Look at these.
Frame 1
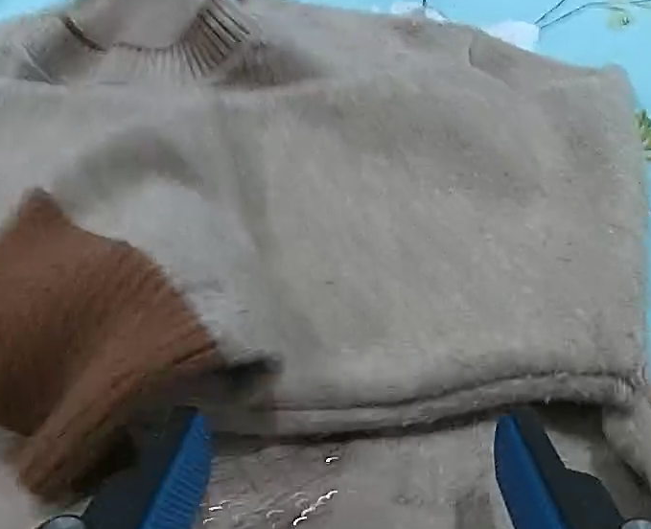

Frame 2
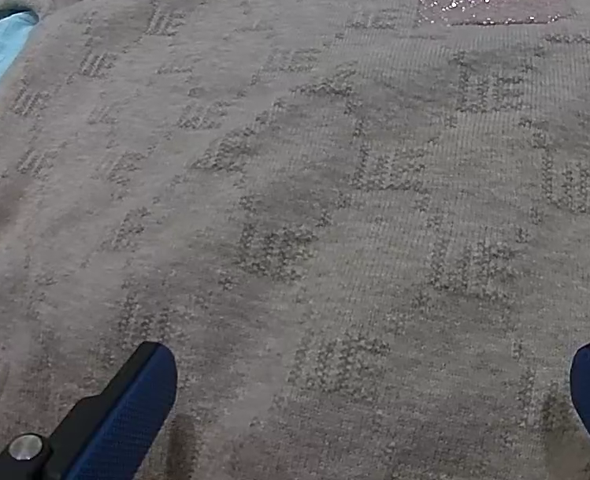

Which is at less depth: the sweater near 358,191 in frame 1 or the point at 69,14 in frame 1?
The sweater near 358,191 in frame 1.

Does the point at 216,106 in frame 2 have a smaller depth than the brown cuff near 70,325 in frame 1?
No.

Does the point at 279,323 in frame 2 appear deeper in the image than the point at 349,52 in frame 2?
No.

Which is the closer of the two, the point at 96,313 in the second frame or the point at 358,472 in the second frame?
The point at 358,472 in the second frame.

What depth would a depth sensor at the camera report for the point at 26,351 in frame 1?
13.2 cm.

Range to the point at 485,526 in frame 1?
12.1 cm.

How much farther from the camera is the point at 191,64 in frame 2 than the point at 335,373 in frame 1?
8.4 cm.

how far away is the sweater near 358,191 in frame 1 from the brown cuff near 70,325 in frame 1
9.8 cm.

